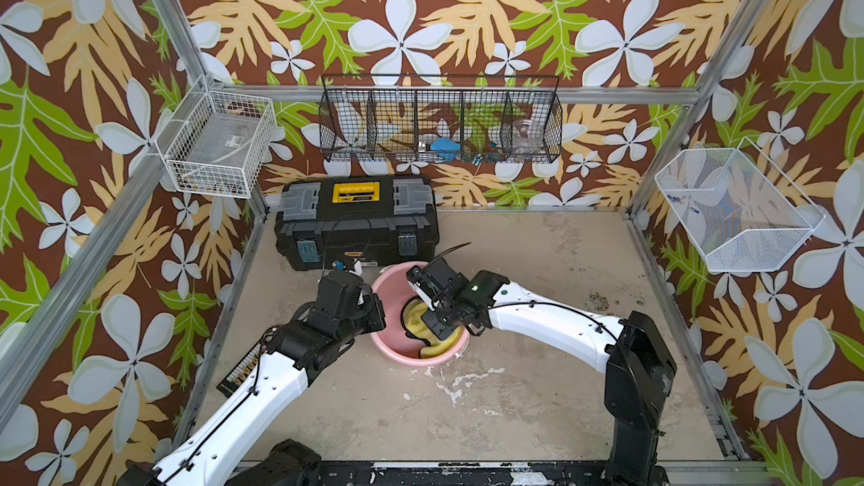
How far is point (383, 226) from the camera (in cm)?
96.4
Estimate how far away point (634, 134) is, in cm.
106.6
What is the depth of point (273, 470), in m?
0.600
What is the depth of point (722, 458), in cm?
79.8
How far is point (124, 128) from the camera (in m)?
0.702
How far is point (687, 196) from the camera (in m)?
1.021
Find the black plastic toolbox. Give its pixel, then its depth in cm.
(347, 220), 96.6 cm
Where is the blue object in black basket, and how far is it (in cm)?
(447, 148), 96.3 cm
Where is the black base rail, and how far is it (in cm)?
(329, 485), 75.6 cm
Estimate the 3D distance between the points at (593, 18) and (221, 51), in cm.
82.8
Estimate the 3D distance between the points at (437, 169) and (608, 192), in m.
0.550
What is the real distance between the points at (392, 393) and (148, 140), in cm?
72.0
